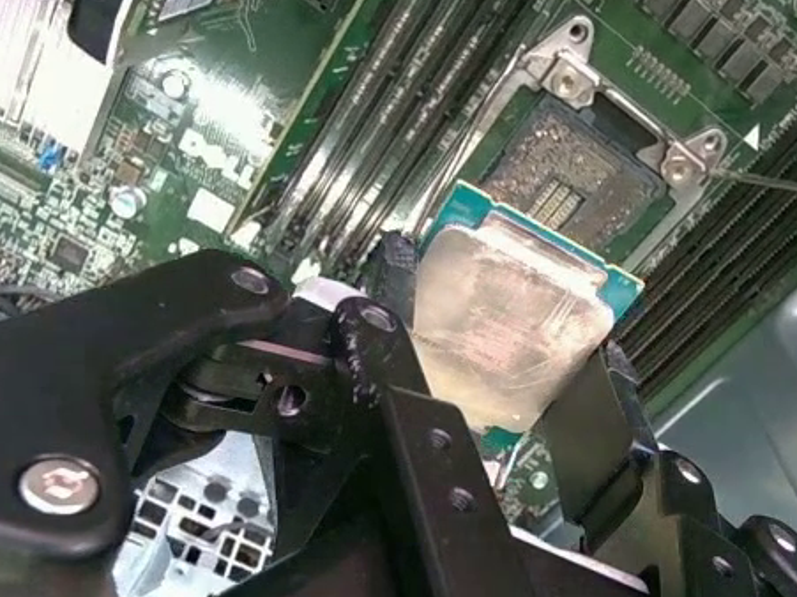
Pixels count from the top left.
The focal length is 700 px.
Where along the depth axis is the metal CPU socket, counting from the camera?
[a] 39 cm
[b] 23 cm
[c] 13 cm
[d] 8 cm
b

